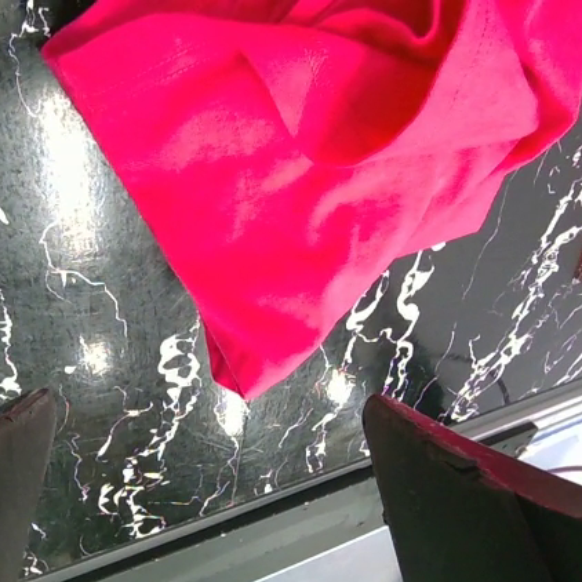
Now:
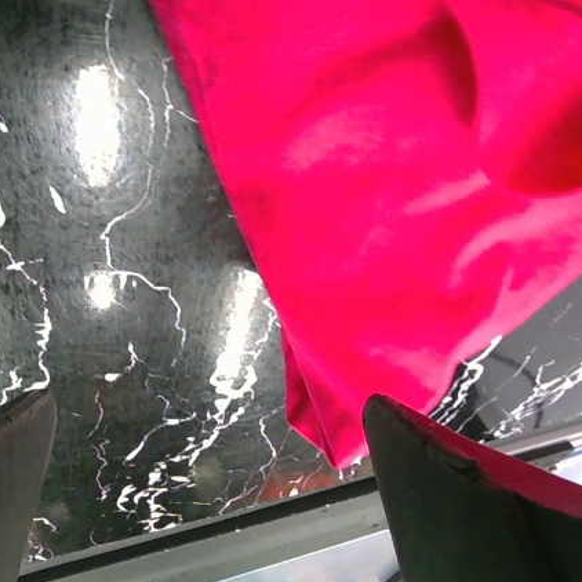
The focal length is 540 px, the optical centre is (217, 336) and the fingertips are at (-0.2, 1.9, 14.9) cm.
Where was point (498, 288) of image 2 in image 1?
[349, 240]
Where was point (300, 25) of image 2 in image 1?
[147, 63]
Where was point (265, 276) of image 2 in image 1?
[167, 253]
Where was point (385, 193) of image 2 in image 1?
[244, 178]
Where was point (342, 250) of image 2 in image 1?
[222, 225]
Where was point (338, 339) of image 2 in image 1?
[231, 295]
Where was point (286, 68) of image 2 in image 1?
[146, 93]
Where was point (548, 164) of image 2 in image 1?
[349, 140]
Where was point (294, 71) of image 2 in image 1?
[152, 95]
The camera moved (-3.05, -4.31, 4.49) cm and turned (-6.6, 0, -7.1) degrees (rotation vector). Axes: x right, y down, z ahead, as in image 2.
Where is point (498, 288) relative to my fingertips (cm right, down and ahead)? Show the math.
In image 1: (349, 240)
Lens distortion: small
With the camera's turn undone = (349, 240) rotated by (6.6, 0, 7.1) degrees = (367, 192)
Parallax in x = 367 - 498 = -131 px
Pixels from centre = 367 - 217 = 150 px
Depth = (focal length * move right - pixels from centre * move ahead) / parallax = (540 * (-3.05) - 150 * 4.49) / (-131) = (-1647 - 673.5) / (-131) = -2320.5 / (-131) = 17.7 cm
Right of the camera = (x - centre x) * depth / focal length = (498 - 217) * 17.7 / 540 = 9.2 cm
Down from the camera = (y - centre y) * depth / focal length = (288 - 336) * 17.7 / 540 = -1.6 cm
From the fingertips = (right, down, depth) - fingertips = (9.2, -1.6, 17.7) - (-0.2, 1.9, 14.9) = (9.4, -3.5, 2.8) cm
Between the fingers? no
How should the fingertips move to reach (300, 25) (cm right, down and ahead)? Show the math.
In image 1: (147, 63)
Lens distortion: small
With the camera's turn undone = (147, 63) rotated by (6.6, 0, 7.1) degrees = (183, -27)
Parallax in x = 183 - 300 = -117 px
Pixels from centre = 183 - 217 = -34 px
Depth = (focal length * move right - pixels from centre * move ahead) / parallax = (540 * (-3.05) - (-34) * 4.49) / (-117) = (-1647 - (-152.66)) / (-117) = -1494.34 / (-117) = 12.8 cm
Right of the camera = (x - centre x) * depth / focal length = (300 - 217) * 12.8 / 540 = 2.0 cm
Down from the camera = (y - centre y) * depth / focal length = (25 - 336) * 12.8 / 540 = -7.4 cm
From the fingertips = (right, down, depth) - fingertips = (2.0, -7.4, 12.8) - (-0.2, 1.9, 14.9) = (2.2, -9.3, -2.1) cm
Between the fingers? no
